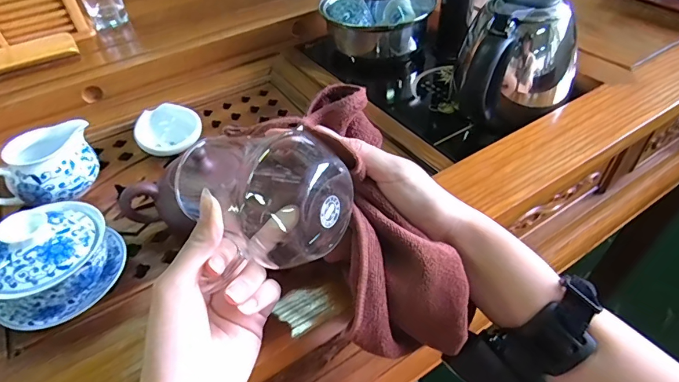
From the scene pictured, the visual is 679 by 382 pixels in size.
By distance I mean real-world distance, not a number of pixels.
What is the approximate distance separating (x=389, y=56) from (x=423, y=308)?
1.456ft

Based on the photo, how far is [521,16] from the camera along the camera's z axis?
40.1 centimetres

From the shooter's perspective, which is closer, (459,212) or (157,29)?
(459,212)

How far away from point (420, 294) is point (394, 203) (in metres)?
0.060

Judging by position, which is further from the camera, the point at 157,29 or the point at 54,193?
the point at 157,29

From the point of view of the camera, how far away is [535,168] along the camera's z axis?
375 millimetres

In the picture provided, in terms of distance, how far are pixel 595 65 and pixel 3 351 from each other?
2.232 ft

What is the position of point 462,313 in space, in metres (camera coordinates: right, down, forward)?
(0.074, 0.074, 0.250)

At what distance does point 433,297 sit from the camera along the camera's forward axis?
9.68 inches

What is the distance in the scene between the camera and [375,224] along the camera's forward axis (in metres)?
0.264

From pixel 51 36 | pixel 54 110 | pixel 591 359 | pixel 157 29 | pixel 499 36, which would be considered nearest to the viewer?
pixel 591 359

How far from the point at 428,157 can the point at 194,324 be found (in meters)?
0.302

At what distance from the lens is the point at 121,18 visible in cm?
69.6

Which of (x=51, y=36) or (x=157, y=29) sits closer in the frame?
(x=51, y=36)

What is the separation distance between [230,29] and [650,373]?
2.146ft

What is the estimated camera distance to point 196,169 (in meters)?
0.371

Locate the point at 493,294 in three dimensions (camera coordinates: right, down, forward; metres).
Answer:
(0.102, 0.069, 0.275)

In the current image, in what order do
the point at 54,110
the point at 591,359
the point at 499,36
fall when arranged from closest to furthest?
1. the point at 591,359
2. the point at 499,36
3. the point at 54,110

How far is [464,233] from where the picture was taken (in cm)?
27.3

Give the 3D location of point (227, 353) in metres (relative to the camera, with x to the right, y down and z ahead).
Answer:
(-0.065, 0.095, 0.242)

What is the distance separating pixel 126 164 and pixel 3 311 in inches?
8.00

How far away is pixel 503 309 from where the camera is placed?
27.5cm

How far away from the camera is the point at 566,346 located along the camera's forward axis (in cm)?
25.2
